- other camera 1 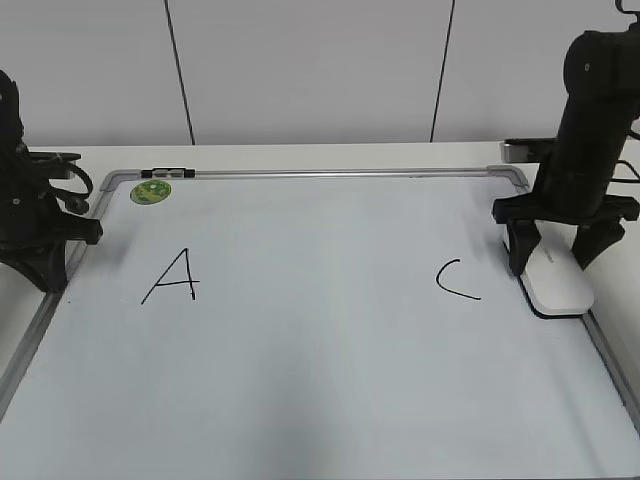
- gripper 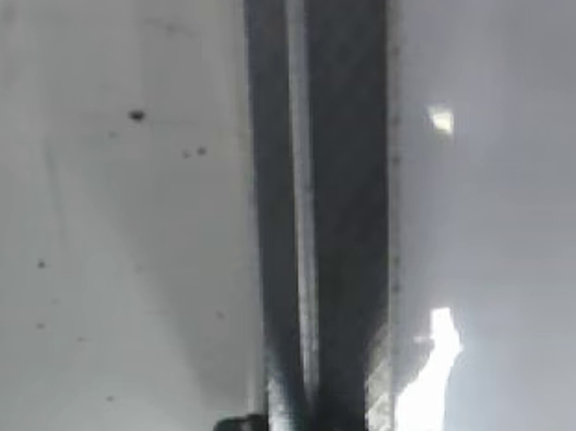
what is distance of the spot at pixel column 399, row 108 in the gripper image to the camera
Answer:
4.4 in.
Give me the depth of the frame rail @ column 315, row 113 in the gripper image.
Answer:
4.4 in.
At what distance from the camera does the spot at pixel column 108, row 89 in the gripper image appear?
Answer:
4.4 in.
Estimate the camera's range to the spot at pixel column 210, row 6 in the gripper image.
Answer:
4.3 in.
